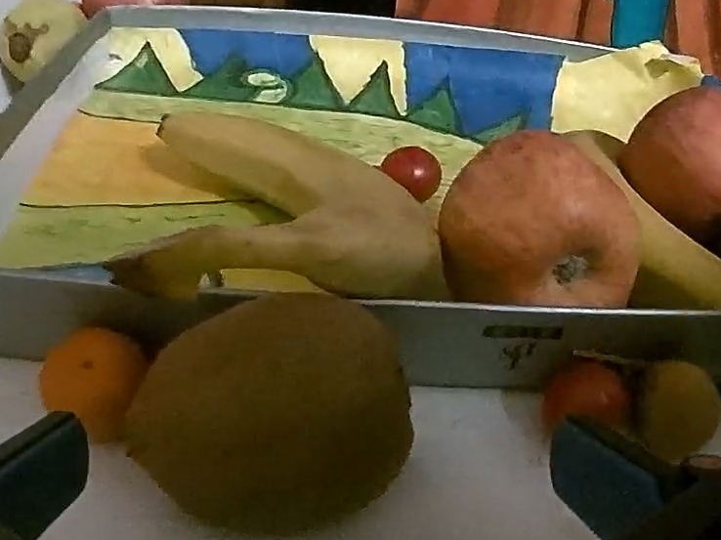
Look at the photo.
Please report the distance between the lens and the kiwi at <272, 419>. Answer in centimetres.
14.9
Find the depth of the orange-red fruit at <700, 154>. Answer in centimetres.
24.3
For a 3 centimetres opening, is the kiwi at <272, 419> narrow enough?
No.
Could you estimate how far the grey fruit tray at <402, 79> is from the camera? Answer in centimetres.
39.4
